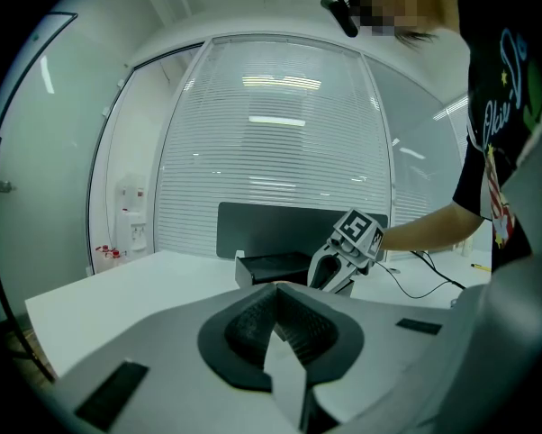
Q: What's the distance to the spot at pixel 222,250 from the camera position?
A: 54.2 cm.
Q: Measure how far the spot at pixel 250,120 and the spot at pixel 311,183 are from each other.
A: 42.9 cm.
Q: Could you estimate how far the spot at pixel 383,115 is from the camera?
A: 55.6 cm.
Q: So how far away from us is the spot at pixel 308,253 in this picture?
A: 54.9 cm.
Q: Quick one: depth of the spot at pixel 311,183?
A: 57.9 cm.
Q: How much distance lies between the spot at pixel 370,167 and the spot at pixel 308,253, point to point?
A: 54.0 cm.
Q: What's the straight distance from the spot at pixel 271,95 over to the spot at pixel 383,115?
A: 68.7 cm.
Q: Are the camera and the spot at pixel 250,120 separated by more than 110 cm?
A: No.
